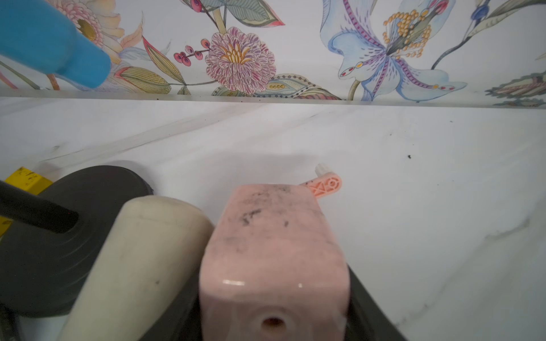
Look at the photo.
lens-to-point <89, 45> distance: 10.4 cm
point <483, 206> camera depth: 17.6 cm
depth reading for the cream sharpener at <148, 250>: 7.8 cm
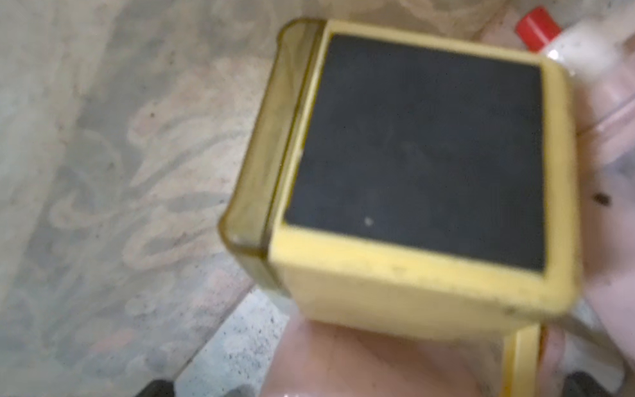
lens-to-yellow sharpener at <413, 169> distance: 6.8 cm
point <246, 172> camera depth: 7.3 cm
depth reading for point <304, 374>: 12.4 cm
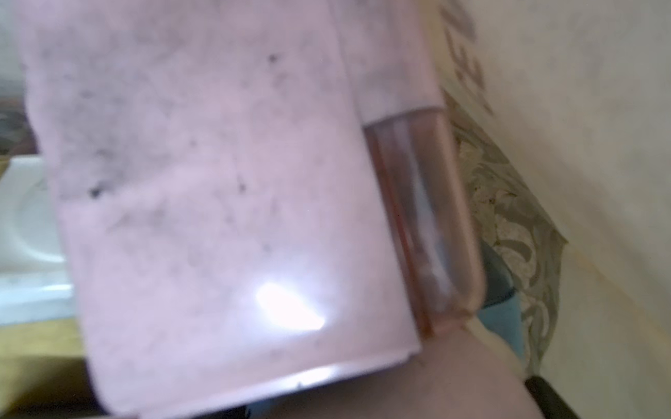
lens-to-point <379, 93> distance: 5.2 cm
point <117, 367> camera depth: 5.5 cm
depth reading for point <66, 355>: 9.7 cm
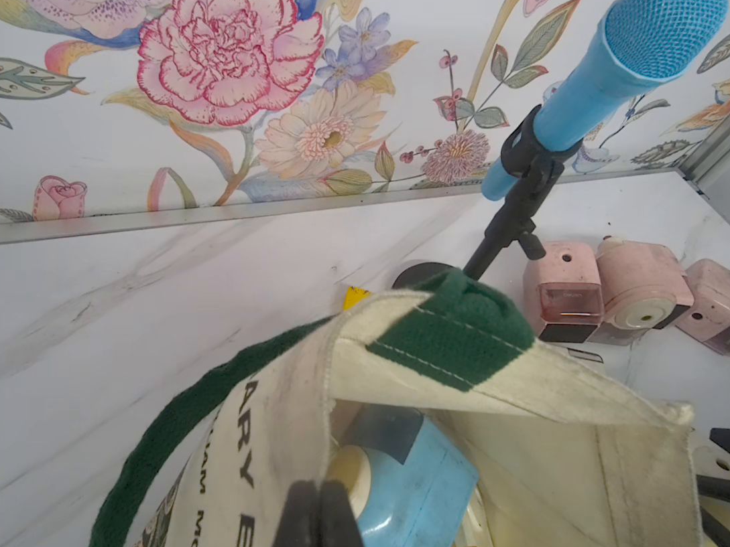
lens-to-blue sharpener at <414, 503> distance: 22.9 cm
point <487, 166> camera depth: 60.5 cm
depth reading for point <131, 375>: 34.7 cm
